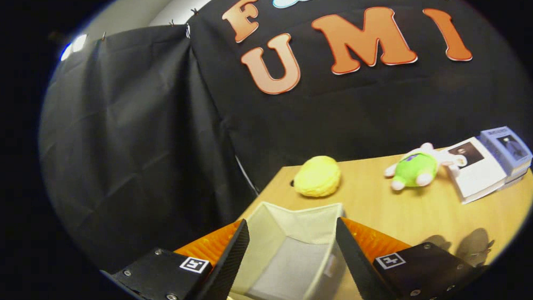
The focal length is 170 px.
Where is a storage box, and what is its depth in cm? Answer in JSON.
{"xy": [291, 264], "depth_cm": 31.9}
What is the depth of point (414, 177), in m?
0.365
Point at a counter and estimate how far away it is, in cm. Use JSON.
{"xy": [413, 216], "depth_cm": 31.8}
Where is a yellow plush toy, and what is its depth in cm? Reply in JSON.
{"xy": [318, 176], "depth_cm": 52.0}
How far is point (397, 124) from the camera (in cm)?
61.7
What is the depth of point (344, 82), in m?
0.641
